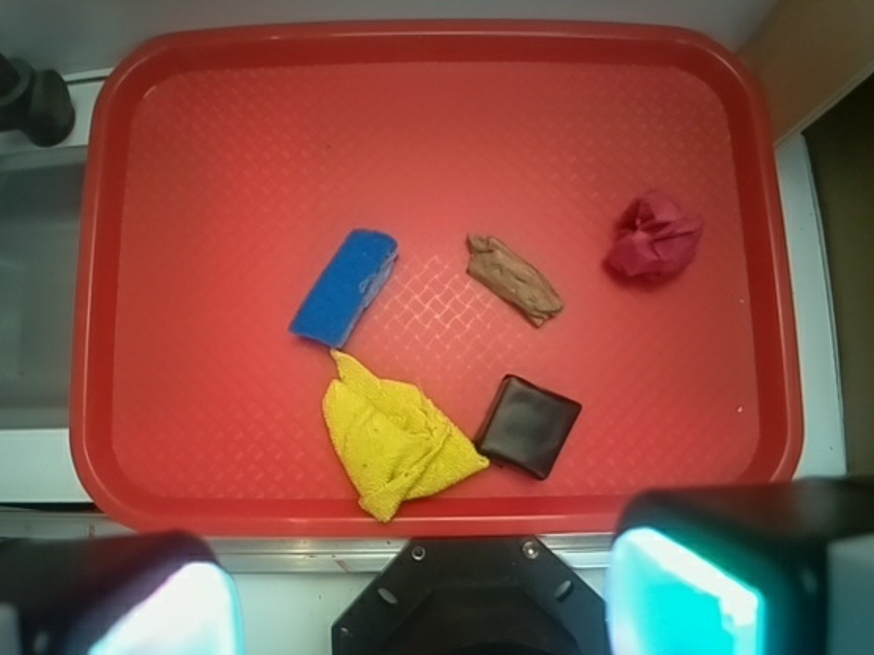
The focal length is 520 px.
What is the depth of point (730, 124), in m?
0.330
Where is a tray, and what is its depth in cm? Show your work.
Location: (422, 95)
Endpoints: (78, 283), (787, 274)
Apparent size = sqrt((787 - 78)**2 + (283 - 274)**2) = 709 px
True size ~ 43.2 cm
Depth = focal length * true size / apparent size = 520 * 43.2 / 709 = 31.7 cm
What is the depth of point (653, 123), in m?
0.331
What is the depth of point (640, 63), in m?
0.333
